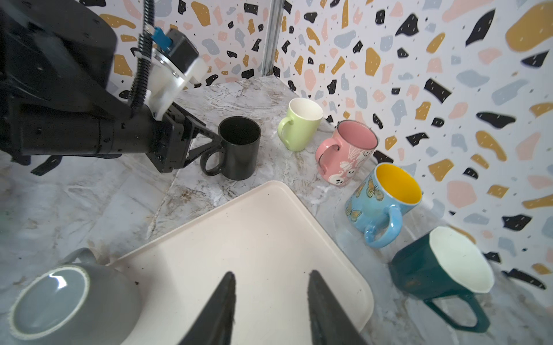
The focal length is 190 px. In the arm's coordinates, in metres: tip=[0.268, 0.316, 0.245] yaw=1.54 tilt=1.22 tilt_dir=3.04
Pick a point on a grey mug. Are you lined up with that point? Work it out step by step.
Grey mug: pixel (79, 304)
Spot straight below the gripper: (239, 333)
Offset right in the picture ≈ -0.146 m
Offset up in the picture ≈ 0.008 m
Picture right, in the arm's axes = (cos(yaw), sin(yaw)) = (cos(1.54), sin(1.54)) = (0.031, 1.000)
Picture up, in the arm's axes = (-sin(yaw), cos(yaw)) = (-1.000, 0.031)
Move = offset right × picture right + offset up × picture up = -0.146 × (0.031, 1.000) + 0.008 × (-1.000, 0.031) = (-0.013, -0.146) m
Goal = tip + move = (0.268, 0.316) + (-0.013, -0.146) = (0.255, 0.170) m
Length of the move = √((-0.013)² + (-0.146)²) = 0.147 m
Lined up (within 0.02 m)? 0.147 ≥ 0.02, so no
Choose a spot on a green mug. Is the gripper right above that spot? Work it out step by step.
Green mug: pixel (298, 126)
Spot straight below the gripper: (239, 333)
Offset right in the picture ≈ 0.090 m
Offset up in the picture ≈ 0.334 m
Picture right, in the arm's axes = (cos(yaw), sin(yaw)) = (cos(1.54), sin(1.54)) = (0.031, 1.000)
Picture up, in the arm's axes = (-sin(yaw), cos(yaw)) = (-1.000, 0.031)
Move = offset right × picture right + offset up × picture up = 0.090 × (0.031, 1.000) + 0.334 × (-1.000, 0.031) = (-0.331, 0.100) m
Goal = tip + move = (0.268, 0.316) + (-0.331, 0.100) = (-0.063, 0.416) m
Length of the move = √((-0.331)² + 0.100²) = 0.346 m
Lined up (within 0.02 m)? 0.346 ≥ 0.02, so no
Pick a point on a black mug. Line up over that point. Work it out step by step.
Black mug: pixel (239, 130)
Spot straight below the gripper: (239, 333)
Offset right in the picture ≈ -0.037 m
Offset up in the picture ≈ 0.307 m
Picture right, in the arm's axes = (cos(yaw), sin(yaw)) = (cos(1.54), sin(1.54)) = (0.031, 1.000)
Picture up, in the arm's axes = (-sin(yaw), cos(yaw)) = (-1.000, 0.031)
Move = offset right × picture right + offset up × picture up = -0.037 × (0.031, 1.000) + 0.307 × (-1.000, 0.031) = (-0.308, -0.027) m
Goal = tip + move = (0.268, 0.316) + (-0.308, -0.027) = (-0.040, 0.289) m
Length of the move = √((-0.308)² + (-0.027)²) = 0.309 m
Lined up before the move (within 0.02 m)? 0.309 ≥ 0.02, so no
